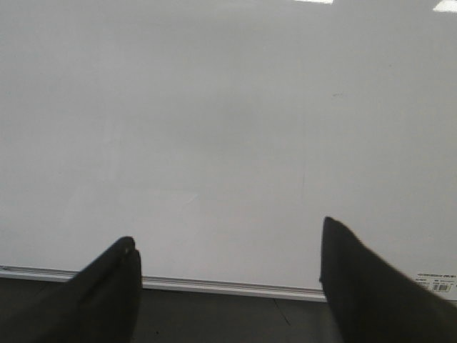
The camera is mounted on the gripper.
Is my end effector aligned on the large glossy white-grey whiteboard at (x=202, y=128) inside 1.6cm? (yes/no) no
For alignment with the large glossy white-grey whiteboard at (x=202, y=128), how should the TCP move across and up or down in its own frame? 3.0cm left, 2.4cm down
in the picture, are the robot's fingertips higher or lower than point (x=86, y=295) higher
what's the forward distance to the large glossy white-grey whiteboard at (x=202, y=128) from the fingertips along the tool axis 25.6cm
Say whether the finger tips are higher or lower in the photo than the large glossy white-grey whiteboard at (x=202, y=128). lower
